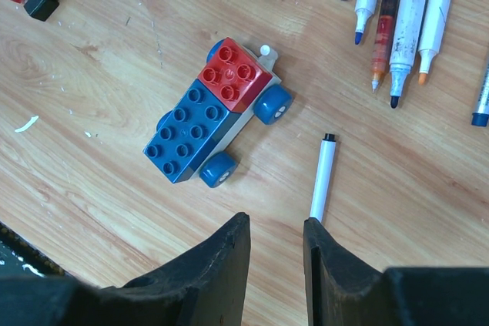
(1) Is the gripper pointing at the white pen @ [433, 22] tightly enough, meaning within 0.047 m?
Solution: Nope.
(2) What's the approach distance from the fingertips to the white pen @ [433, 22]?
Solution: Approximately 11.9 cm.
